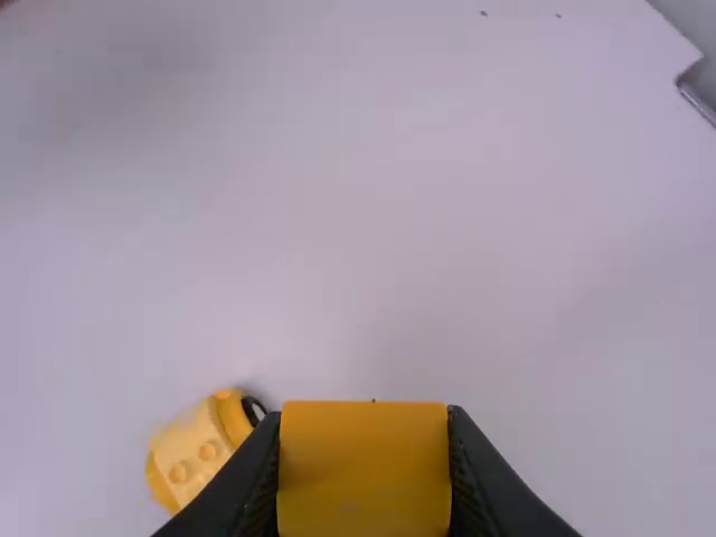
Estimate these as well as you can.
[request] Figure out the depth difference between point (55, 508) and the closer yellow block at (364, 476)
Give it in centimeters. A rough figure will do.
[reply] 15 centimetres
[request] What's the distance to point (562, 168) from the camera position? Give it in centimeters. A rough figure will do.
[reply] 26 centimetres
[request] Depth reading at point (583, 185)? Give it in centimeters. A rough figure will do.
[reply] 26 centimetres
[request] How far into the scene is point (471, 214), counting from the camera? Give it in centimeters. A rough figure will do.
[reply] 25 centimetres
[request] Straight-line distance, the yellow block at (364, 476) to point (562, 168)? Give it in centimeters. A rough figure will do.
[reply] 24 centimetres
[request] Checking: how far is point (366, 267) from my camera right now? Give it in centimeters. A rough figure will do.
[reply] 25 centimetres
